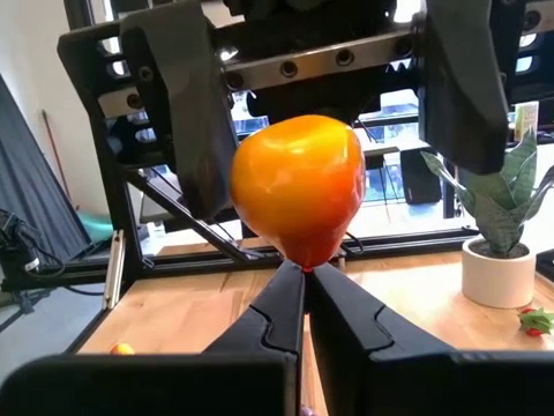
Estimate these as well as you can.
Q: Ignore everything else; how wide is the smooth orange-yellow toy pear at pixel 298,162 (cm)?
A: 3.0 cm
Q: What's the distance from my viewpoint to the smooth orange-yellow toy pear at pixel 298,162 (cm)?
A: 7.5 cm
